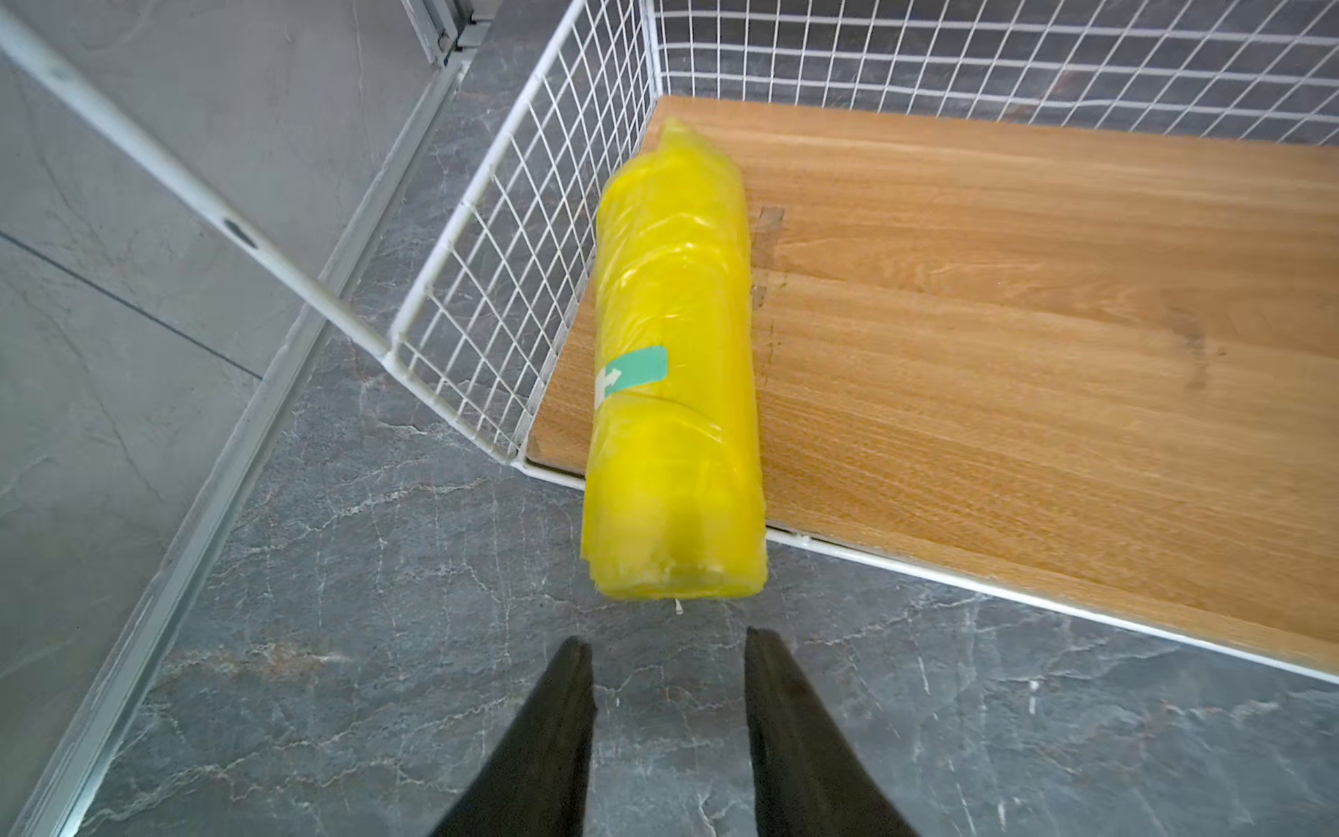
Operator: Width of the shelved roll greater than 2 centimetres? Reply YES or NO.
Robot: YES
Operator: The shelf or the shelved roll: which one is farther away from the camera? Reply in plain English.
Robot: I think the shelf.
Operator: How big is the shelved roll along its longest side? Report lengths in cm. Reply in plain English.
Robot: It measures roughly 13.4 centimetres.
